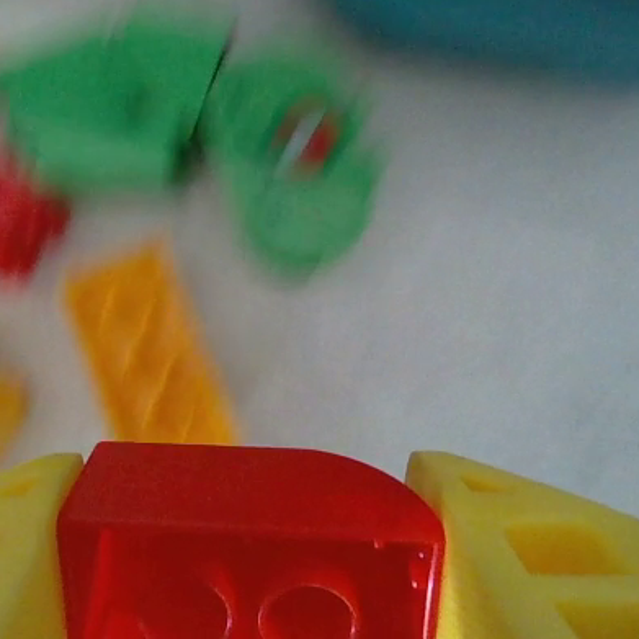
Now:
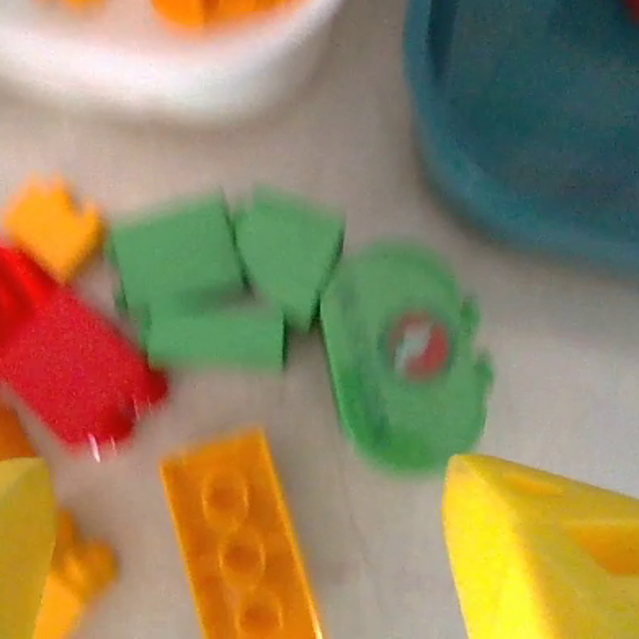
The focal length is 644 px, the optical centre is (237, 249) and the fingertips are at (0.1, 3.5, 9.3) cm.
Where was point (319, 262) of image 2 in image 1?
[204, 71]
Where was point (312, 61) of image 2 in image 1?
out of view
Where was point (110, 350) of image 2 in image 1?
out of view
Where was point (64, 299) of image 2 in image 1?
out of view
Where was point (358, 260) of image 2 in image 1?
[244, 69]
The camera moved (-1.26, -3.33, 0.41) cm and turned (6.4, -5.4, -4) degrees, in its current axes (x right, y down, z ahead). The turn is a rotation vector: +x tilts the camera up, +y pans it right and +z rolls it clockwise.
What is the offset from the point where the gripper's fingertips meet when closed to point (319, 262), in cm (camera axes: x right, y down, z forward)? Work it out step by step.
Match in image 1: (204, 71)
Lens distortion: small
Without the rotation = (204, 71) rotated by (-6.4, 5.4, 4) degrees = (275, 147)
Shift in y = 147 − 262 = -115 px
Pixels from centre = 147 − 249 = -102 px
Depth = (focal length × move down − pixels from centre × move ahead) / shift = (644 × (-3.33) − (-102) × 0.41) / (-115) = (-2144.52 − (-41.82)) / (-115) = -2102.7 / (-115) = 18.3 cm
Right of the camera = (x − centre x) × depth / focal length = (319 − 237) × 18.3 / 644 = 2.3 cm
Down from the camera = (y − centre y) × depth / focal length = (262 − 249) × 18.3 / 644 = 0.4 cm
Offset = (right, down, depth) − fingertips = (2.3, 0.4, 18.3) − (0.1, 3.5, 9.3) = (2.2, -3.1, 9.0) cm
Would the fingertips close on that exact spot? no
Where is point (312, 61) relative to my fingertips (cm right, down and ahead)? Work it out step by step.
Match in image 1: out of view, so can't triangulate
Depth ≈ 21.4 cm
Right of the camera = (x − centre x) × depth / focal length = (312 − 237) × 21.4 / 644 = 2.5 cm
Down from the camera = (y − centre y) × depth / focal length = (61 − 249) × 21.4 / 644 = -6.2 cm
Offset = (right, down, depth) − fingertips = (2.5, -6.2, 21.4) − (0.1, 3.5, 9.3) = (2.4, -9.7, 12.1) cm
Would the fingertips close on that exact spot? no
